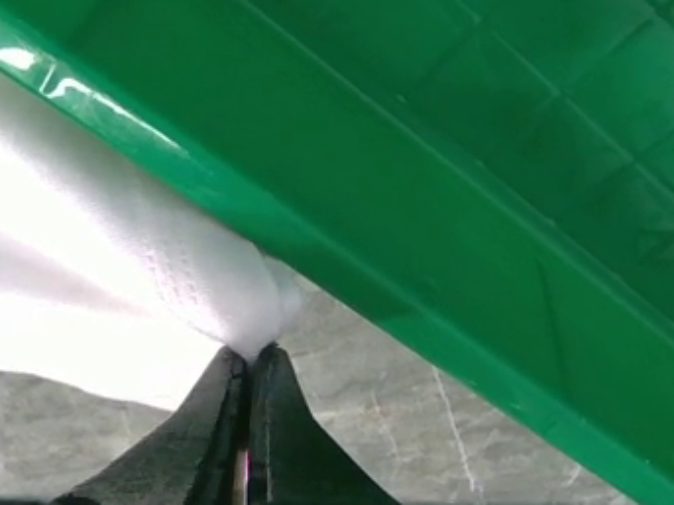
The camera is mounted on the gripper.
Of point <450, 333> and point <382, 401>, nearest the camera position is point <450, 333>.
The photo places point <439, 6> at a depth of 7.0 inches.
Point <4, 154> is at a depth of 5.9 inches.
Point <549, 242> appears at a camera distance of 8.2 inches.
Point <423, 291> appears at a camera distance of 6.1 inches.
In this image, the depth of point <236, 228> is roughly 5.6 inches.
